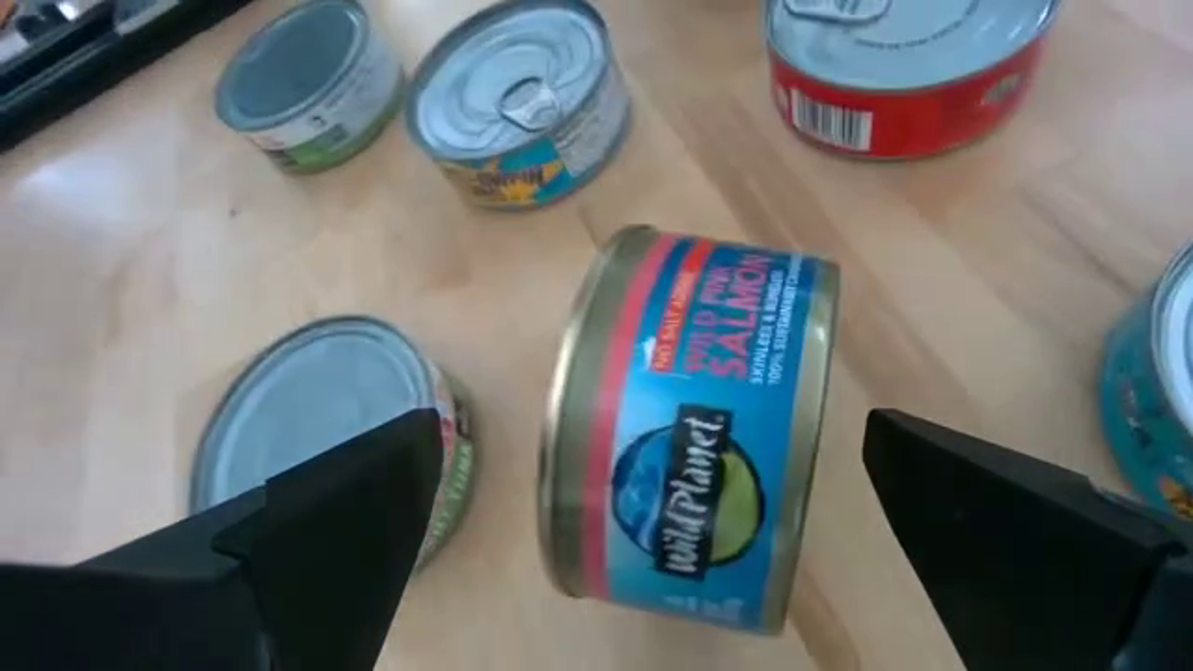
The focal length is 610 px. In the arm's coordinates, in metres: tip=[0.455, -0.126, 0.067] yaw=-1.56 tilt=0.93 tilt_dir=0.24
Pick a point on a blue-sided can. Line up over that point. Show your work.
Blue-sided can: pixel (1149, 342)
Where the gripper would land: (656, 446)
Offset right in the picture ≈ 0.100 m
Offset up in the picture ≈ 0.025 m
Picture right, in the arm's axes = (cos(yaw), sin(yaw)) = (cos(-1.56), sin(-1.56)) = (0.011, -1.000)
Picture up, in the arm's axes = (-sin(yaw), cos(yaw)) = (1.000, 0.011)
Move = offset right × picture right + offset up × picture up = 0.100 × (0.011, -1.000) + 0.025 × (1.000, 0.011) = (0.026, -0.100) m
New position = tip + move = (0.455, -0.126) + (0.026, -0.100) = (0.481, -0.226) m
Length of the move = √(0.026² + (-0.100)²) = 0.103 m
Lined up to begin with (within 0.02 m)? 0.103 ≥ 0.02, so no
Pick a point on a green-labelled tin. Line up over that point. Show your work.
Green-labelled tin: pixel (308, 90)
Where the gripper would land: (656, 446)
Offset right in the picture ≈ -0.158 m
Offset up in the picture ≈ 0.199 m
Picture right, in the arm's axes = (cos(yaw), sin(yaw)) = (cos(-1.56), sin(-1.56)) = (0.011, -1.000)
Picture up, in the arm's axes = (-sin(yaw), cos(yaw)) = (1.000, 0.011)
Move = offset right × picture right + offset up × picture up = -0.158 × (0.011, -1.000) + 0.199 × (1.000, 0.011) = (0.197, 0.160) m
New position = tip + move = (0.455, -0.126) + (0.197, 0.160) = (0.652, 0.034) m
Length of the move = √(0.197² + 0.160²) = 0.254 m
Lined up to begin with (within 0.02 m)? 0.254 ≥ 0.02, so no
